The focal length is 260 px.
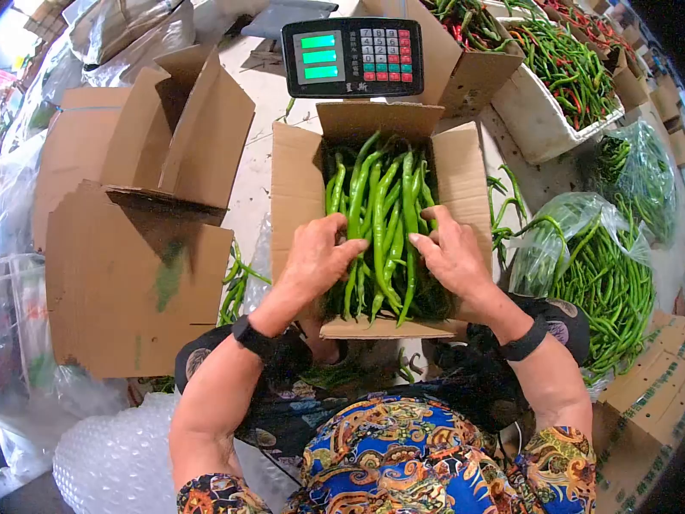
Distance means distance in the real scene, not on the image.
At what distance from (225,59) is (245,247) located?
0.72 meters

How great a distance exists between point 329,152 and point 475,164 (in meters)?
0.23

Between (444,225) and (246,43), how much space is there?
1002 millimetres

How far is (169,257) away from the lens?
0.56 m

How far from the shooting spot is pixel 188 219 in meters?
0.59

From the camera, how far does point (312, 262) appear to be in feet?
0.90

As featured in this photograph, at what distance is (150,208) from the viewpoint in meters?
0.51

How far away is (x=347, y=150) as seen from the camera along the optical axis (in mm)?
397

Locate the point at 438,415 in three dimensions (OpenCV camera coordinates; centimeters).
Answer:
(15.4, 24.1, 33.1)

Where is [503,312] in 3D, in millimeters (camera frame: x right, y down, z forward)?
(174, 58, 240)

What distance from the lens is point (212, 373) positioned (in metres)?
0.22

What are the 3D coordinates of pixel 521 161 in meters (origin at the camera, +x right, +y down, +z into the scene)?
(0.583, -0.305, 0.663)

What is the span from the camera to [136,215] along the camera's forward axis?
1.585 ft

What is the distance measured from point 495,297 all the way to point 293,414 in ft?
1.09

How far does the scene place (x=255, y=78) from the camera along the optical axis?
2.369 feet

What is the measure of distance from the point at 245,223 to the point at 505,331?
68.9cm

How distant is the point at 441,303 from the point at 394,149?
24.3 centimetres

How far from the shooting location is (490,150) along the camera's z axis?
67.5cm
